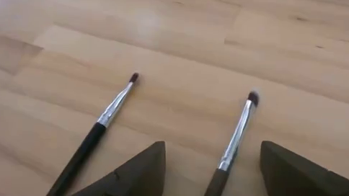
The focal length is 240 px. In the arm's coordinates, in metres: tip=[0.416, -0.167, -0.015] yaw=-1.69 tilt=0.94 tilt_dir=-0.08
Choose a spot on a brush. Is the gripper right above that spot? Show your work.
Brush: pixel (227, 154)
Spot straight below the gripper: (216, 151)
Error right in the picture ≈ 0.005 m
Error up in the picture ≈ -0.001 m
Picture right, in the arm's axes = (cos(yaw), sin(yaw)) = (cos(-1.69), sin(-1.69)) = (-0.119, -0.993)
Picture up, in the arm's axes = (-sin(yaw), cos(yaw)) = (0.993, -0.119)
Move = error right × picture right + error up × picture up = 0.005 × (-0.119, -0.993) + (-0.001) × (0.993, -0.119) = (-0.002, -0.005) m
Target = tip + move = (0.416, -0.167) + (-0.002, -0.005) = (0.414, -0.172) m
Length of the move = √((-0.002)² + (-0.005)²) = 0.005 m
Lined up (within 0.02 m)? 0.005 < 0.02, so yes
